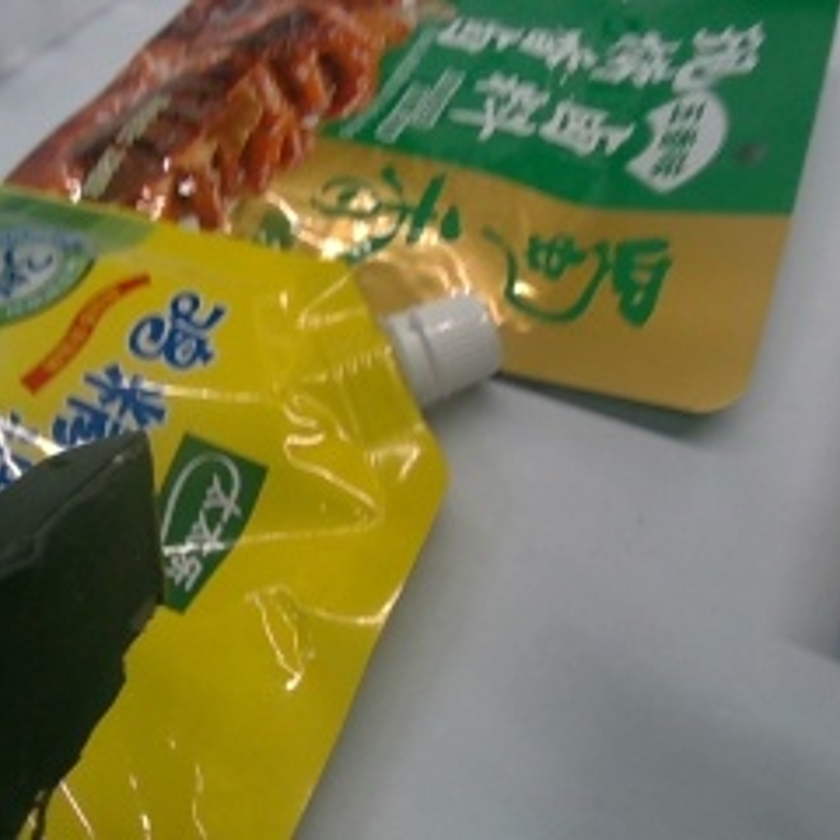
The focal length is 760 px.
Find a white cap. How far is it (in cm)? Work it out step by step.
Position in the image: (446, 341)
Edges: (400, 365), (492, 322)
Apparent size = √((492 - 400)² + (365 - 322)²) = 102 px
True size ≈ 2.2 cm
Depth = focal length × true size / apparent size = 760 × 2.2 / 102 = 16.4 cm
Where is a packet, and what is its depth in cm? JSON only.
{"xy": [533, 152], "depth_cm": 21.4}
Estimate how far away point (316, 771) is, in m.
0.124
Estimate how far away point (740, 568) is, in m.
0.149
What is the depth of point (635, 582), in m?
0.150
